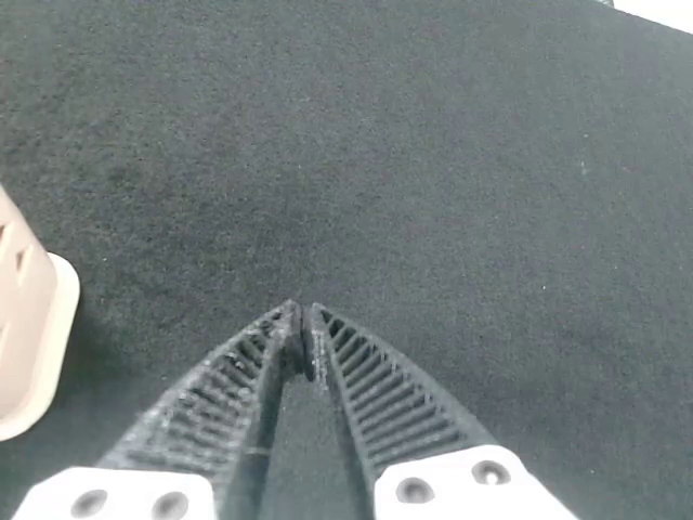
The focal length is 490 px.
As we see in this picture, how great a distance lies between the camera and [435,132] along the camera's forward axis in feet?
0.896

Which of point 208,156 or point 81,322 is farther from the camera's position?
point 208,156

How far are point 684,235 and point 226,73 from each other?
0.269 metres

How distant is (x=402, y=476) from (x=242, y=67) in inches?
9.43

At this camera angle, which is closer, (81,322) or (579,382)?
(81,322)

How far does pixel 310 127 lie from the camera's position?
25.7 cm

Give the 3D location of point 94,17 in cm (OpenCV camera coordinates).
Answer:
(-13.0, -12.4, 26.0)

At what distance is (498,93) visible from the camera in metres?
0.296

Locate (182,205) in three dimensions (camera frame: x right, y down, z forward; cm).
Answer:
(-7.1, -2.1, 22.3)

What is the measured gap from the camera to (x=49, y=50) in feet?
0.805

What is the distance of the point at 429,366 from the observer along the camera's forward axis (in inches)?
8.40

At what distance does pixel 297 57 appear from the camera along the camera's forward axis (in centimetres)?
27.6

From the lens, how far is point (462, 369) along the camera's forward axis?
21.5 centimetres

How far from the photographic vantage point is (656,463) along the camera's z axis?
215 mm

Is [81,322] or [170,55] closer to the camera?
[81,322]

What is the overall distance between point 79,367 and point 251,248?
0.081 m

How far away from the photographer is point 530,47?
1.051 ft

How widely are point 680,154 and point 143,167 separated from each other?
31.4cm

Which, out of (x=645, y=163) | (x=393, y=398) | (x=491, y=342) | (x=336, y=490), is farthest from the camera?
(x=645, y=163)

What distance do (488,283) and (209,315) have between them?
0.131 metres

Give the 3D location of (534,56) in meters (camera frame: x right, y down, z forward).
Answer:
(0.125, -0.125, 0.317)

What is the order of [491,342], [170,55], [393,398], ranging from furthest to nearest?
[170,55] > [491,342] > [393,398]
